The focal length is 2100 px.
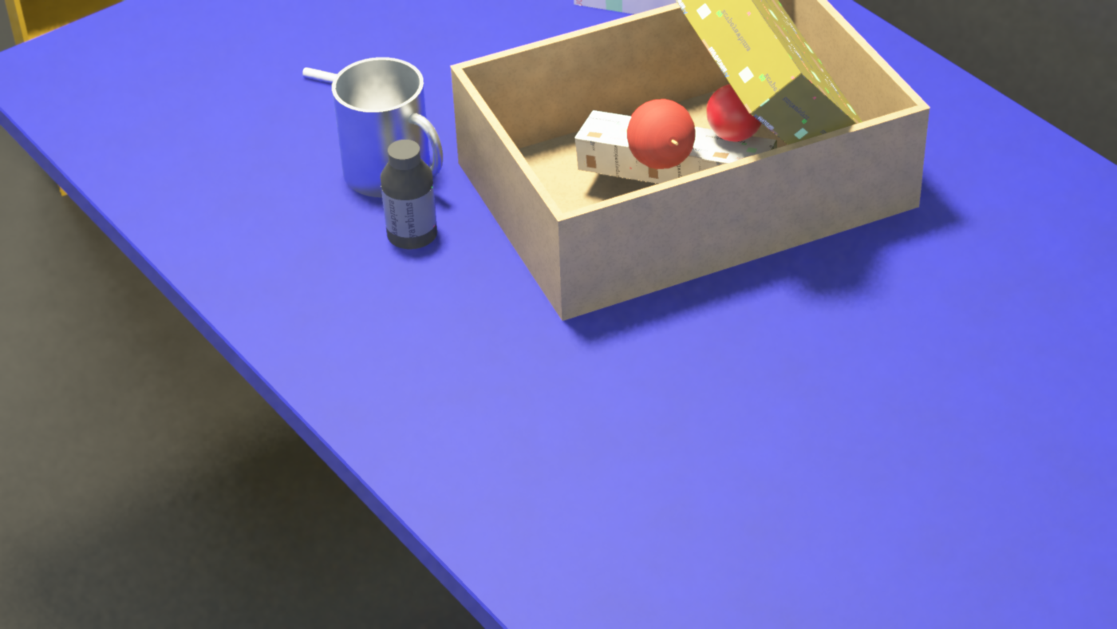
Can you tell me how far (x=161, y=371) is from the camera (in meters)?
3.02

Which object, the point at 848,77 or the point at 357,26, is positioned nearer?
the point at 848,77

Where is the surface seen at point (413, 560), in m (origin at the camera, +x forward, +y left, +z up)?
(2.742, 0.189, -0.322)

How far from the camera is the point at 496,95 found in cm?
207.0

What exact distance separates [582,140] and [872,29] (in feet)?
1.38

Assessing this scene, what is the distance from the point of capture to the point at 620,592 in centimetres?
169.6

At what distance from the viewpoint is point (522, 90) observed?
6.824ft

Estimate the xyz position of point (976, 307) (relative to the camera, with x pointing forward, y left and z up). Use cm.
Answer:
(193.4, -38.6, 0.6)

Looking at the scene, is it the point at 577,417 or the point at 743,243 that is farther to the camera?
the point at 743,243

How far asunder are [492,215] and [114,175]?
0.39 meters

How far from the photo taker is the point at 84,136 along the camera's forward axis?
216.7 centimetres

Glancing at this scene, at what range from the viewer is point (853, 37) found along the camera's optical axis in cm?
205.0

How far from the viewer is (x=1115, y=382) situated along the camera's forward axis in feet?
6.09

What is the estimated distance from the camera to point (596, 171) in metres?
2.04

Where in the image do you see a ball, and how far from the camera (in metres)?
(730,116), 1.965 metres

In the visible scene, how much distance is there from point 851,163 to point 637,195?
0.23 meters

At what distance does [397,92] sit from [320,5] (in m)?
0.29

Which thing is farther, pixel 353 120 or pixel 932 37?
pixel 932 37
